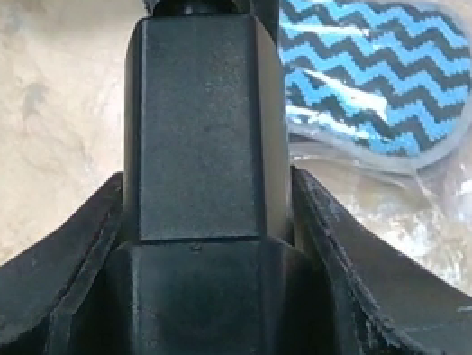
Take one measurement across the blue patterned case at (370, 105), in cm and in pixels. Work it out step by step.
Physical span ≈ 8.5 cm
Edge pixels: (363, 164), (385, 0)
Span in the image = √((385 − 363)² + (164 − 0)²) = 165 px
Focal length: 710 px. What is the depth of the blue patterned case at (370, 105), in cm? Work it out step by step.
Depth = focal length × physical span ÷ span in the image = 710 × 8.5 ÷ 165 = 36.6 cm
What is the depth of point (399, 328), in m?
0.068
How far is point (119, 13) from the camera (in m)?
0.457
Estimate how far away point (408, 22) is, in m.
0.351
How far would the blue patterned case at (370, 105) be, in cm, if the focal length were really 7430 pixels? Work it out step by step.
Depth = focal length × physical span ÷ span in the image = 7430 × 8.5 ÷ 165 = 382.8 cm
